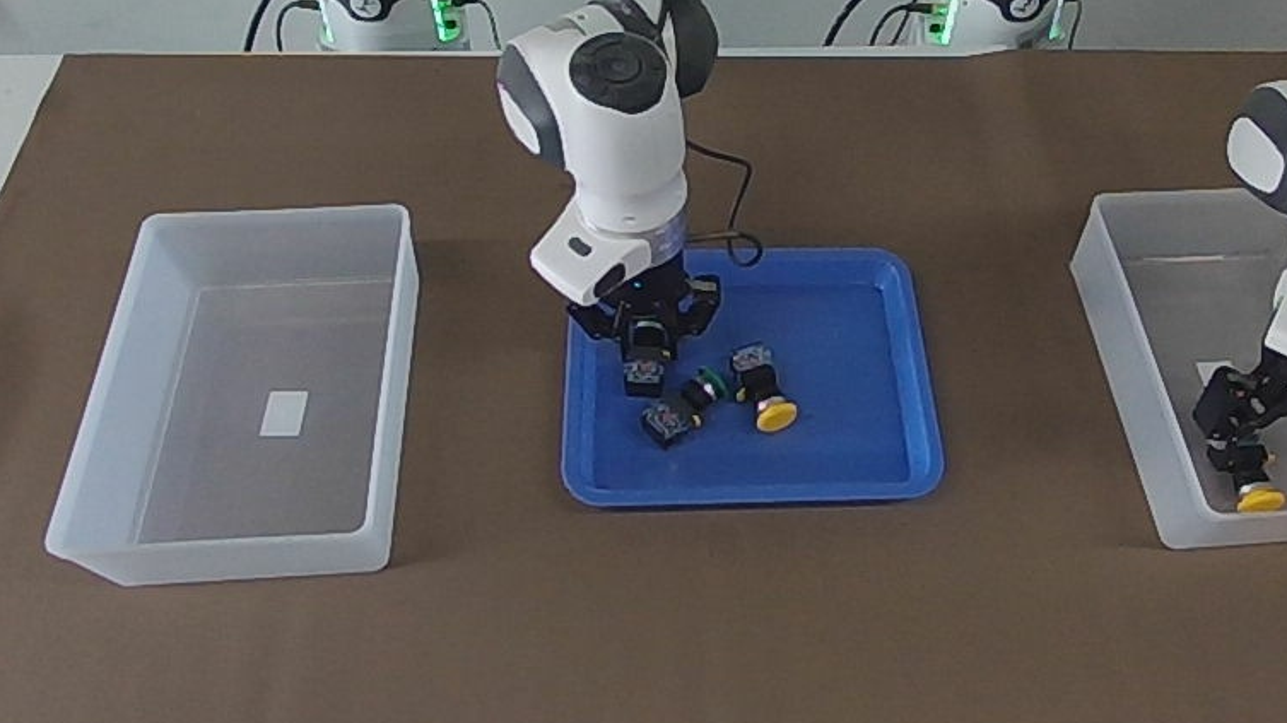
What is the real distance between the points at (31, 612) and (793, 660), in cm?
61.8
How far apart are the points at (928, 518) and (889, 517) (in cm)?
3.5
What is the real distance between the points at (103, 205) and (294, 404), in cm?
34.0
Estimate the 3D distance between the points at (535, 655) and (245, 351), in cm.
41.0
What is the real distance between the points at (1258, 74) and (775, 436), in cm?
76.2
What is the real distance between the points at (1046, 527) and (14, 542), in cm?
87.7
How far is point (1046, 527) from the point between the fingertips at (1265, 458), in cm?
19.6
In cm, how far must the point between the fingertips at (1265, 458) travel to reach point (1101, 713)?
26.5
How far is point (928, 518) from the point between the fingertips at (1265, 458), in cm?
29.3
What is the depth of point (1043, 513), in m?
0.921
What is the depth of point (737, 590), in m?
0.876
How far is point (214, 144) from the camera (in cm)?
114.5
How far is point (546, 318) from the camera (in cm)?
102.3
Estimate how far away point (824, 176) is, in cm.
114.5
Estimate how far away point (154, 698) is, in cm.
81.5
